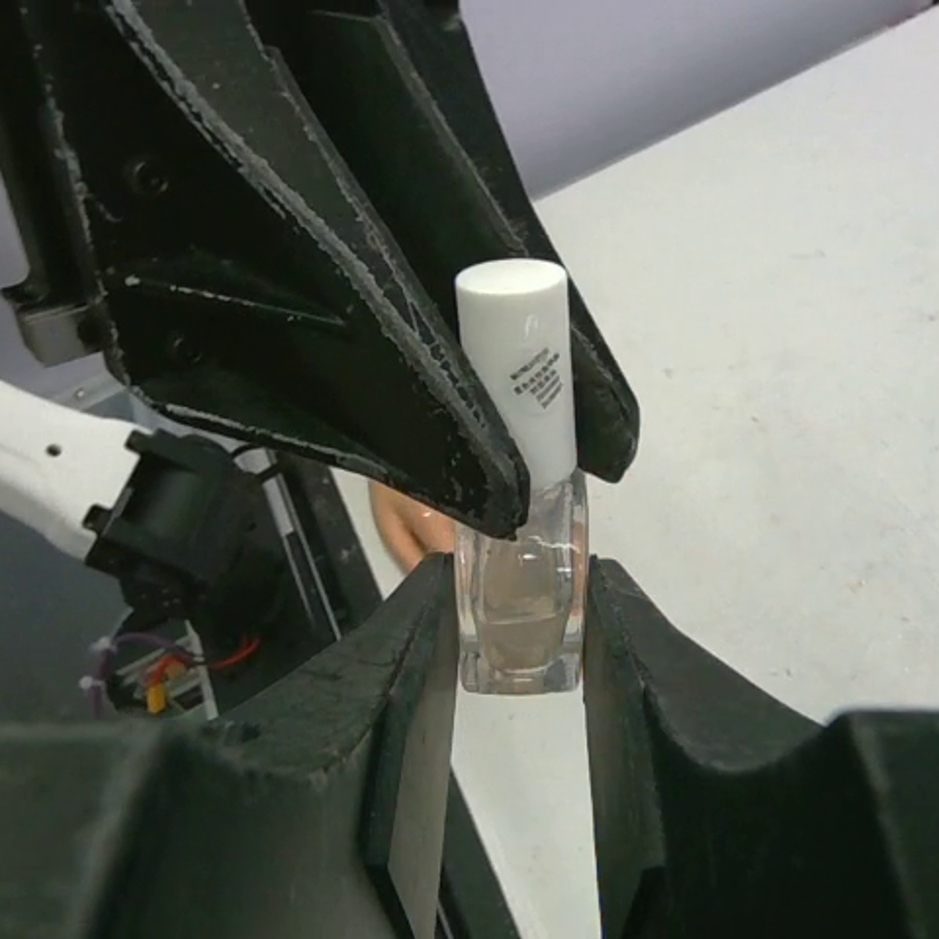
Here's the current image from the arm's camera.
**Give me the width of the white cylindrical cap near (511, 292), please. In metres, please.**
About 0.013 metres.

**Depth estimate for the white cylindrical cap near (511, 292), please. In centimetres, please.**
About 11.1 centimetres.

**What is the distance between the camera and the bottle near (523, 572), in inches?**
About 5.1 inches.

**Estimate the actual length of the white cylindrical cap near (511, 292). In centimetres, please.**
About 2.7 centimetres.

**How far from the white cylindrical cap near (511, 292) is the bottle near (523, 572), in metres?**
About 0.043 metres.

